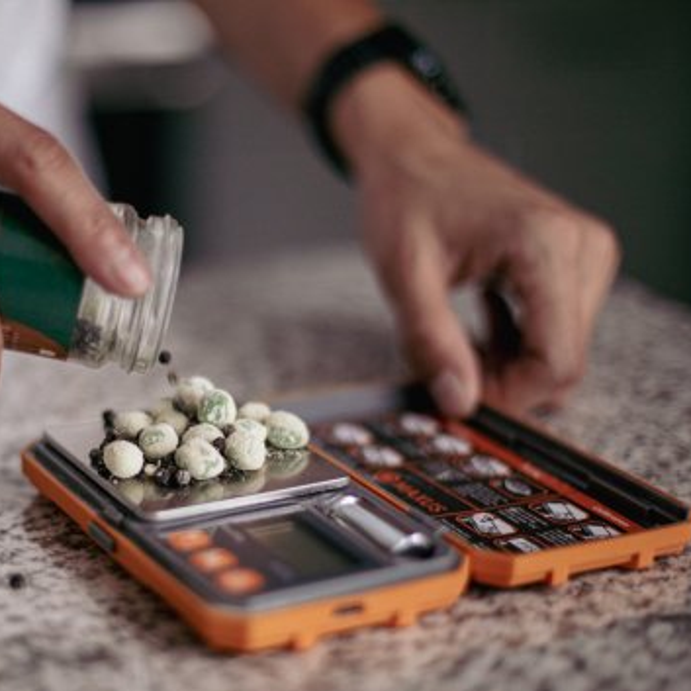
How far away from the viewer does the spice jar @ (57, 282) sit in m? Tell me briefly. The z-distance from the camera to the spice jar @ (57, 282) is 0.40m.
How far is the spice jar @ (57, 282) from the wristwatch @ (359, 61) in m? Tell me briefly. Straight-line distance, the spice jar @ (57, 282) to the wristwatch @ (359, 61): 0.26m.
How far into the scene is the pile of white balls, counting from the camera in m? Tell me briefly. The camera sees the pile of white balls at a depth of 0.42m.
